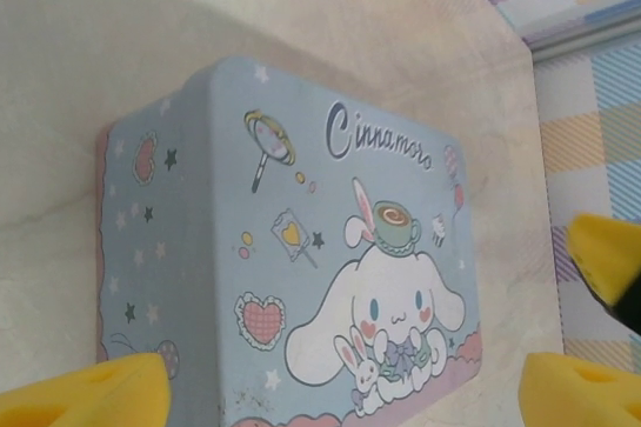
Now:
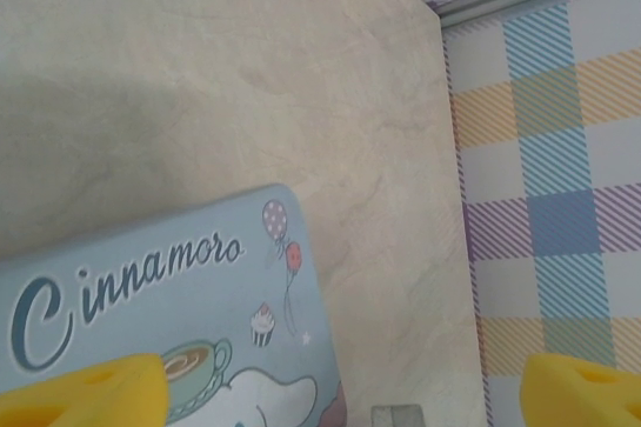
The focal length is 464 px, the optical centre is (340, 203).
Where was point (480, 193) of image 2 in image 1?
[566, 216]
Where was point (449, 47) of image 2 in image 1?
[538, 80]
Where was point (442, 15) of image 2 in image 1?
[534, 51]
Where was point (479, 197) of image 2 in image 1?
[565, 220]
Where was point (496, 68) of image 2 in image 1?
[584, 100]
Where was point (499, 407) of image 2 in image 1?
out of view
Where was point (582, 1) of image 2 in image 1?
out of view
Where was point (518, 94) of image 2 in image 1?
[606, 124]
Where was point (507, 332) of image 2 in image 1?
[592, 355]
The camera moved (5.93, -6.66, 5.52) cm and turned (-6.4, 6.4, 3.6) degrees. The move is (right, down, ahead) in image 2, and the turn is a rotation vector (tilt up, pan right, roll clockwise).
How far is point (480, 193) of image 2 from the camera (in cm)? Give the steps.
Same point in image 1: (566, 216)
Lens distortion: small
Corrected for the turn = (566, 216) rotated by (6.4, -6.4, -3.6) degrees = (505, 153)
Shift in y = 153 - 193 = -40 px
Pixels from centre = 153 - 203 = -50 px
Depth = (focal length * move down - pixels from centre * move ahead) / shift = (464 * (-6.66) - (-50) * 5.52) / (-40) = (-3090.24 - (-276)) / (-40) = -2814.24 / (-40) = 70.4 cm
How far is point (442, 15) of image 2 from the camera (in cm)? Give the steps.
Same point in image 1: (534, 51)
Lens distortion: small
Corrected for the turn = (534, 51) rotated by (6.4, -6.4, -3.6) degrees = (471, -12)
Shift in x = 471 - 442 = 29 px
Pixels from centre = 471 - 340 = 131 px
Depth = (focal length * move right - pixels from centre * move ahead) / shift = (464 * 5.93 - 131 * 5.52) / 29 = (2751.52 - 723.12) / 29 = 2028.4 / 29 = 69.9 cm
